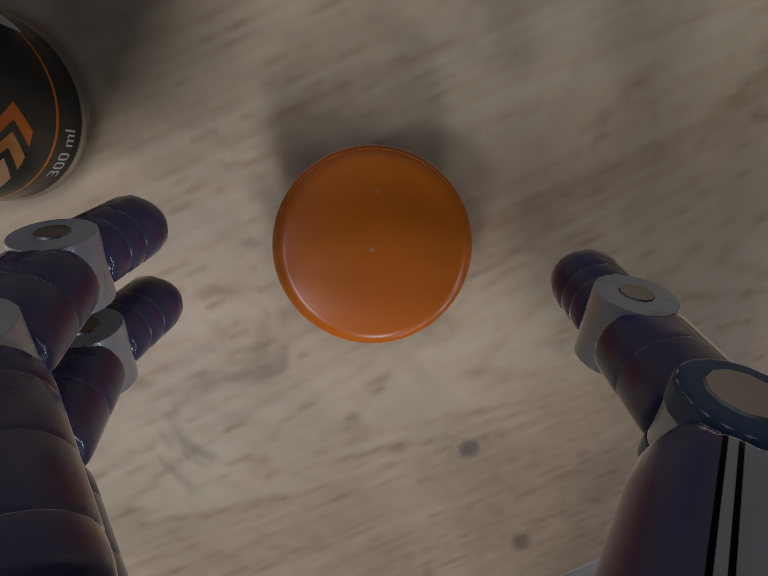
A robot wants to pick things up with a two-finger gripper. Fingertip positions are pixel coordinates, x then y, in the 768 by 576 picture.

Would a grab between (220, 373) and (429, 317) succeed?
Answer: No

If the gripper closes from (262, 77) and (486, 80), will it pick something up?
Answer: No

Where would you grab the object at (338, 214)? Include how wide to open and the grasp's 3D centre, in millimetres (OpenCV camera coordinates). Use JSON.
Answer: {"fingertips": [[259, 264], [481, 211]], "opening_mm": 85, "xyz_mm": [-5, -19, 174]}

